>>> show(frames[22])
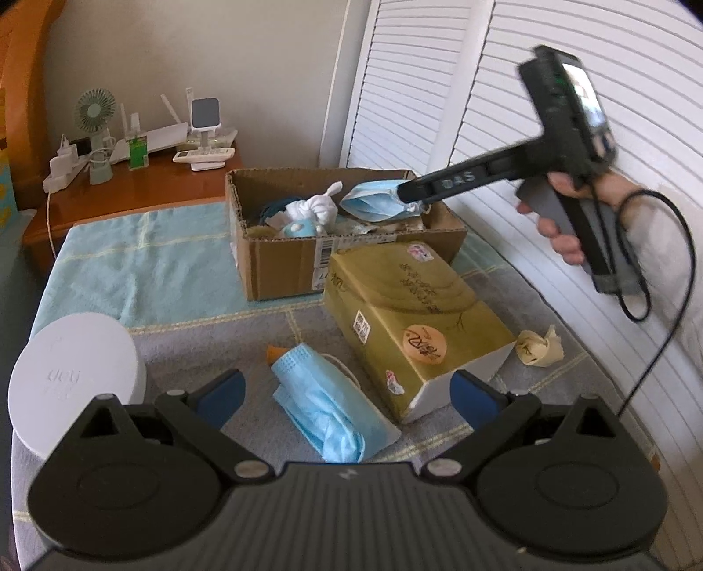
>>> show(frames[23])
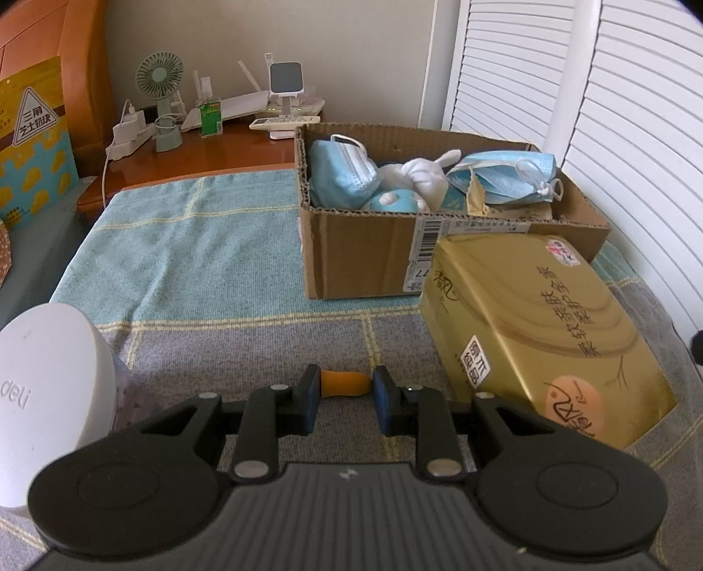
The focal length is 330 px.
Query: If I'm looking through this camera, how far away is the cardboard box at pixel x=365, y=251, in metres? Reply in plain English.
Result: It's 0.174 metres away.
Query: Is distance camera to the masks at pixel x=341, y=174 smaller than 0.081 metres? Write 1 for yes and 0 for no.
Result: 0
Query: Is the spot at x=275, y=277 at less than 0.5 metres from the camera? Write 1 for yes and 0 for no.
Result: 1
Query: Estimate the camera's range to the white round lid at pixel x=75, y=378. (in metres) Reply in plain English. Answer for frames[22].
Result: Roughly 0.127 metres.
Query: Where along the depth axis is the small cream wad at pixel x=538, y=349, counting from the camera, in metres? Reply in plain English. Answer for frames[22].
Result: Roughly 0.256 metres.
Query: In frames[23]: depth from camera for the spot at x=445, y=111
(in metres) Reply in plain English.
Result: 0.762 metres or so.
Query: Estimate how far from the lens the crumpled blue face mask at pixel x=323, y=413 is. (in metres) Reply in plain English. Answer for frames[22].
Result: Approximately 0.190 metres.
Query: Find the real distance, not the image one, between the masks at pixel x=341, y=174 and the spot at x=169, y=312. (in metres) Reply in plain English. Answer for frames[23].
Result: ~0.141 metres
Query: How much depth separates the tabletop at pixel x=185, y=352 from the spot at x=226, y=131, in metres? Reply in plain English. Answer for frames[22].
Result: The gap is 0.490 metres.
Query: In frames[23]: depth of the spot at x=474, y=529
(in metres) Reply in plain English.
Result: 0.042 metres or so.
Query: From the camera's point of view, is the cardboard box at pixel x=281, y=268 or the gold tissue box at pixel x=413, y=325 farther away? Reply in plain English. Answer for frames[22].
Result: I think the cardboard box.
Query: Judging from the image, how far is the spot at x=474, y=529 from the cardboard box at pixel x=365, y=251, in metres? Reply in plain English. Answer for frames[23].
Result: About 0.147 metres.
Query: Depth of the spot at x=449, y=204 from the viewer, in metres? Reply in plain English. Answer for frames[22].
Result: Maybe 0.528 metres.
